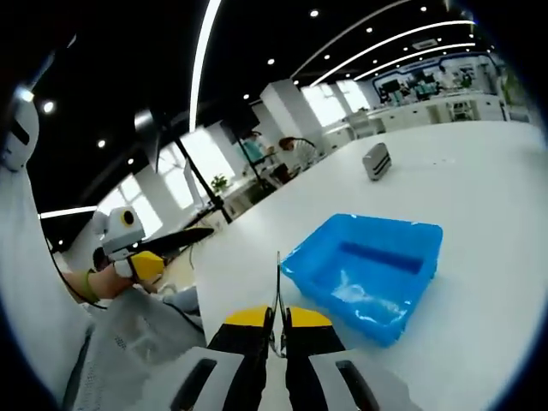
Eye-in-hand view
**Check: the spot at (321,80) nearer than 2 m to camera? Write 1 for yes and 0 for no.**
0

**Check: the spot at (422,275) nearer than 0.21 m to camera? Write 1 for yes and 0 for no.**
1

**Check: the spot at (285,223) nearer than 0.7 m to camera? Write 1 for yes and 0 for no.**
1

